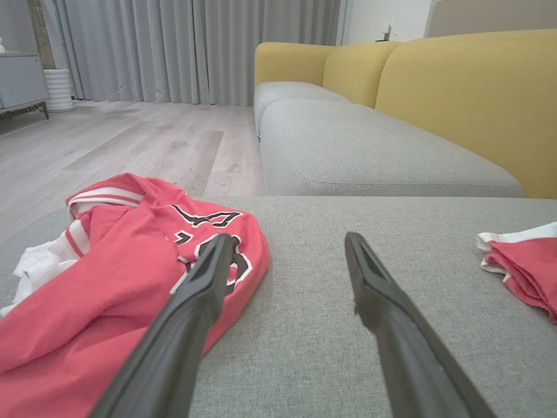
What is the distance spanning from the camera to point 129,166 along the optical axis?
4.958 feet

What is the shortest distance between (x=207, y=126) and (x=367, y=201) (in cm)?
222.4

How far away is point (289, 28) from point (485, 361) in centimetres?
368.6

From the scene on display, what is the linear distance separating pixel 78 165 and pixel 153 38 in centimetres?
228.8

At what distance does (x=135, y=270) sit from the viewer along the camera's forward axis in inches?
6.62

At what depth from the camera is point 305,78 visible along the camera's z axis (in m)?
2.592

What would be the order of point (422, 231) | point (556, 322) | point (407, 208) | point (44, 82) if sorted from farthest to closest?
point (44, 82), point (407, 208), point (422, 231), point (556, 322)

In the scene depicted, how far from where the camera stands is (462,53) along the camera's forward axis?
0.911m

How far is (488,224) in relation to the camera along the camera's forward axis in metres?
0.324

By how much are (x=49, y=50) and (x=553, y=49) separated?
11.204 ft

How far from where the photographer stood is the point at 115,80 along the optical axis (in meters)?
3.237

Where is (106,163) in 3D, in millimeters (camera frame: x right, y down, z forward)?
(-916, -243, 1540)

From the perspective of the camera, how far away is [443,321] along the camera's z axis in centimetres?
19.3

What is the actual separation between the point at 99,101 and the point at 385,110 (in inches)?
122.83

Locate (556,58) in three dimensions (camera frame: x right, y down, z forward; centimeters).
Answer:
(63.8, -34.7, 60.9)

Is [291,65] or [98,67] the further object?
[98,67]

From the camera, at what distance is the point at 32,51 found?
2482 mm

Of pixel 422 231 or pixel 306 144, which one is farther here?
pixel 306 144

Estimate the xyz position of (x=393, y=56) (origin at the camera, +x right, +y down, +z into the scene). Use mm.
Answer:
(561, -744, 1379)

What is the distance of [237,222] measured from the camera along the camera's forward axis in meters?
0.247

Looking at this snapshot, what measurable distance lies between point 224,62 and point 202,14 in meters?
0.501

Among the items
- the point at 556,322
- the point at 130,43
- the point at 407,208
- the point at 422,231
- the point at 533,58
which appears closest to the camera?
the point at 556,322

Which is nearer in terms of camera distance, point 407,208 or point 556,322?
point 556,322
